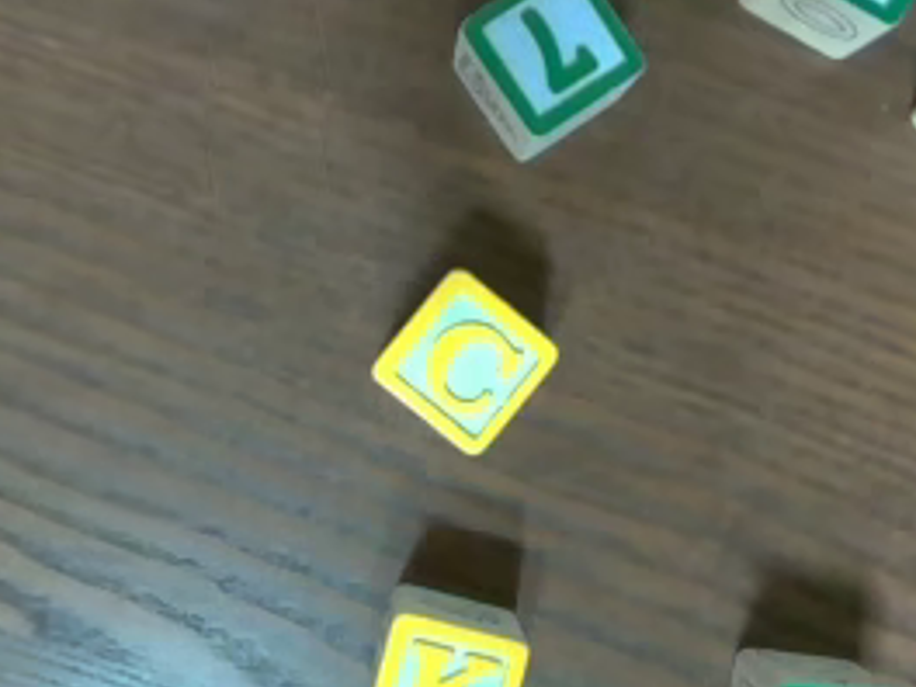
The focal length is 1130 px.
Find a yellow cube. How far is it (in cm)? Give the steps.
Pixel: (470, 359)
Edge pixels: (421, 418), (508, 309)
Size in the image = sqrt((508 - 421)**2 + (418 - 309)**2) = 139 px
True size ~ 3.0 cm
Depth = focal length * true size / size in the image = 1130 * 3.0 / 139 = 24.4 cm
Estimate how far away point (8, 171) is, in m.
0.27
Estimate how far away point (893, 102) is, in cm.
27.5
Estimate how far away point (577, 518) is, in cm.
27.4
